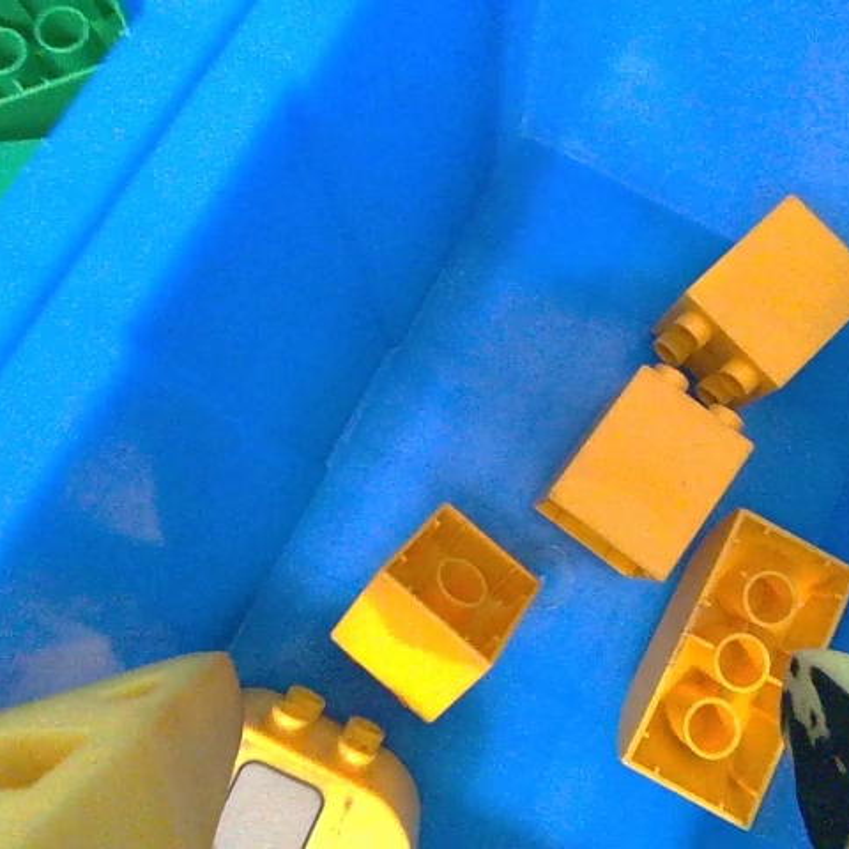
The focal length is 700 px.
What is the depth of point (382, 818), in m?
0.139
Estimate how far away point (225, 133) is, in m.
0.080
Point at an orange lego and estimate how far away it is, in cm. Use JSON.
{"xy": [761, 596], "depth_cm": 16.5}
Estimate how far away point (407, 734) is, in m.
0.172
